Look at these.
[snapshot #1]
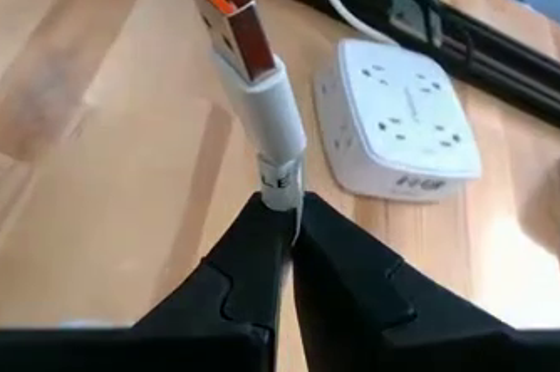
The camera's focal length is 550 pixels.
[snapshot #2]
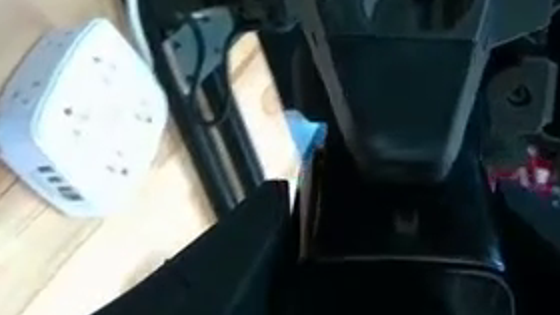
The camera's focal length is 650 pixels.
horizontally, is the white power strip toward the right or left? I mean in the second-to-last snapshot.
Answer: Right.
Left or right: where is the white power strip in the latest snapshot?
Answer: Left.
